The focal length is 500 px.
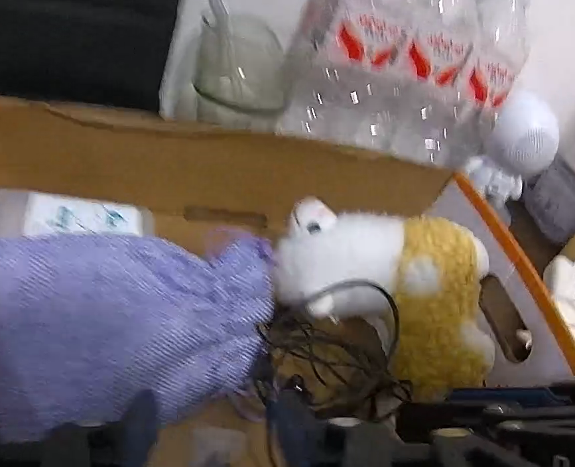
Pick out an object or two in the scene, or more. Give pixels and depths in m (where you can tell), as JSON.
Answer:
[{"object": "purple knit pouch", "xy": [99, 318], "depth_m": 0.188}, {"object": "tangled black cable", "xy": [325, 360]}, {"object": "small clear packet", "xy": [217, 464]}, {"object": "small white carton", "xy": [79, 216], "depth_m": 0.223}]

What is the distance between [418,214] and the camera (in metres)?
0.37

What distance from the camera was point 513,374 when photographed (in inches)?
10.93

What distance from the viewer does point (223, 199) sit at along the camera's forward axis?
0.32 m

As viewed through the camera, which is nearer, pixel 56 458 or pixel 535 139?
pixel 56 458

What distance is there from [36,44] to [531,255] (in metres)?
0.47

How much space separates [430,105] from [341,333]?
22.2cm

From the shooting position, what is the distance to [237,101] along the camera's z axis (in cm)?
35.4

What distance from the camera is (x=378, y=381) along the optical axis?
0.25 m

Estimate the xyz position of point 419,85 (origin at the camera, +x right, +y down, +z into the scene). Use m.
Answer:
(0.108, -0.119, 0.378)

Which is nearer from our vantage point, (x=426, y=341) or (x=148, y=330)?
(x=148, y=330)

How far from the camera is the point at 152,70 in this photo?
0.27 metres

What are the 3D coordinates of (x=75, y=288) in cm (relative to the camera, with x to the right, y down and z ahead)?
(-8.6, 2.2, 18.9)

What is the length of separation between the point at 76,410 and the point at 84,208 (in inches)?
3.97

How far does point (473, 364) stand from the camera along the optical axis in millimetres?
235

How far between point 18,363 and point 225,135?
175mm

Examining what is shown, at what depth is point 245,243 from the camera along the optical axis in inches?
8.82

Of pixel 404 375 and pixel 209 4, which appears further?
pixel 209 4
